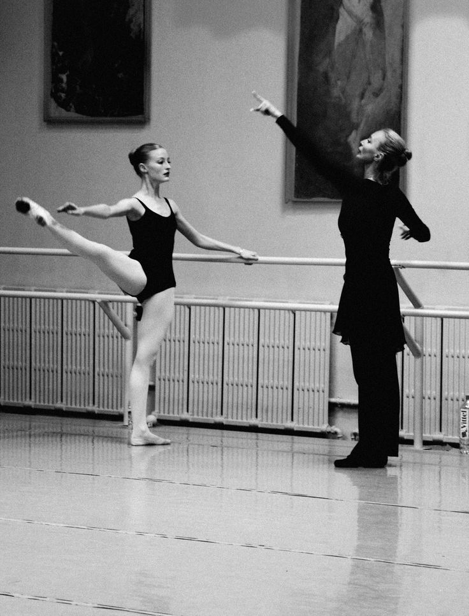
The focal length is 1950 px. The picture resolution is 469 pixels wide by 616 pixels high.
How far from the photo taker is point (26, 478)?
289 inches

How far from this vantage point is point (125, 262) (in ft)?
27.3

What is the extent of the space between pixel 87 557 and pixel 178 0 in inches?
249

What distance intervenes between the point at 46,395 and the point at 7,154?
5.00 feet

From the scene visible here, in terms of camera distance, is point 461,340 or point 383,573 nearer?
point 383,573

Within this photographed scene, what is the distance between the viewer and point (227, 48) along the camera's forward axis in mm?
10828

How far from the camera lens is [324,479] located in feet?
24.5

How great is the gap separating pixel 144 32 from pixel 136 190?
921mm

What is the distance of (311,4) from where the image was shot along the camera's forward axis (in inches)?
410

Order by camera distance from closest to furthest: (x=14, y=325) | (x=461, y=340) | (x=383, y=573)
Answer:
(x=383, y=573)
(x=461, y=340)
(x=14, y=325)

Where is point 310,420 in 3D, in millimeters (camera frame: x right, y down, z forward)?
(403, 597, 10352)

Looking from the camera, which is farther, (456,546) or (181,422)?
(181,422)

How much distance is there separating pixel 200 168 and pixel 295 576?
629 centimetres

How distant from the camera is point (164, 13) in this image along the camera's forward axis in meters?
11.1

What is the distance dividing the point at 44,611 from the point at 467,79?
609 centimetres

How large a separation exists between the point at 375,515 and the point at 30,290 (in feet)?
18.2

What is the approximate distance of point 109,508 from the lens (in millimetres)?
6371

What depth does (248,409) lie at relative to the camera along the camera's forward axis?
10.6 m

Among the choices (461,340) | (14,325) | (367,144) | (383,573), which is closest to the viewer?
(383,573)

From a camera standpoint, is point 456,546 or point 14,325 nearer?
point 456,546

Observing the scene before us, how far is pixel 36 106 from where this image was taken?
11680mm

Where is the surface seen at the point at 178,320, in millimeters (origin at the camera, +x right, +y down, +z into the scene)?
(-309, 67, 10836)

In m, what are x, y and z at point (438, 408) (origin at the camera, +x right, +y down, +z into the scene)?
(1.03, 0.51, 9.90)
